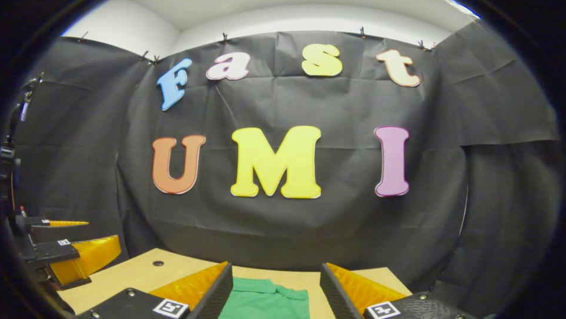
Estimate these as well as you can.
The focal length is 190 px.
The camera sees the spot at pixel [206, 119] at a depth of eighty centimetres.
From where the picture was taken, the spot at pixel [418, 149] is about sixty-five centimetres away.
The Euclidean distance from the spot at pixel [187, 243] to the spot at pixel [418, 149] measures one hundred eleven centimetres.
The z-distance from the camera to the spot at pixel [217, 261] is sixty-seven centimetres.
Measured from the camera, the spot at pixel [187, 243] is sixty-nine centimetres away.
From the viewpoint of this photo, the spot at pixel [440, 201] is sixty centimetres away.
